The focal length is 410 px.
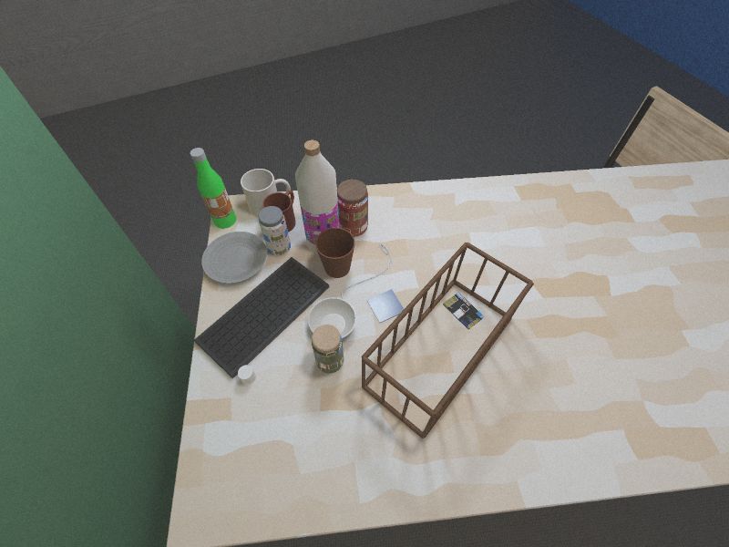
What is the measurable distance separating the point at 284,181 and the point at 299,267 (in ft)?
0.81

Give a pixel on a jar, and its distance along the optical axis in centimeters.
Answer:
(327,348), 78.7 centimeters

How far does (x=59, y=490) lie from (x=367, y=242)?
0.89 m

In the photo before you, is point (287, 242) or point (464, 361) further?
point (287, 242)

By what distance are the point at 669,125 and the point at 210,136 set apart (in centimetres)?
242.2

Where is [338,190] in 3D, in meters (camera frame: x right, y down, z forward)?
(-0.063, -0.199, 0.997)

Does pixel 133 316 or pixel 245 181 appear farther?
pixel 133 316

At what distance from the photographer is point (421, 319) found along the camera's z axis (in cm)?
94.4

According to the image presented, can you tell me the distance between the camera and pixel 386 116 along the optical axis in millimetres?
2781

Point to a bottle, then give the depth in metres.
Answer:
(213, 191), 1.001 metres

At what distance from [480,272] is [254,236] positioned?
0.57 m

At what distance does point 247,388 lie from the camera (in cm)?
86.5

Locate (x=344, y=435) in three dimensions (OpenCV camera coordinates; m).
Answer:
(-0.039, 0.319, 0.814)

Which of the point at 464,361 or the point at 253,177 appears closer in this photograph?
the point at 464,361

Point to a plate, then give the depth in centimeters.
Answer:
(234, 257), 105.1 centimeters

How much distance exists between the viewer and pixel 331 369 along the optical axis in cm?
86.2

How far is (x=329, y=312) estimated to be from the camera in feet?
3.15

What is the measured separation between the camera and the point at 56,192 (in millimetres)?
976

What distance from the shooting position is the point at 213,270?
40.12 inches

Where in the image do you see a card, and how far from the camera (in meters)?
[463, 311], 0.969 meters

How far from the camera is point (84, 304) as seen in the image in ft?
3.44
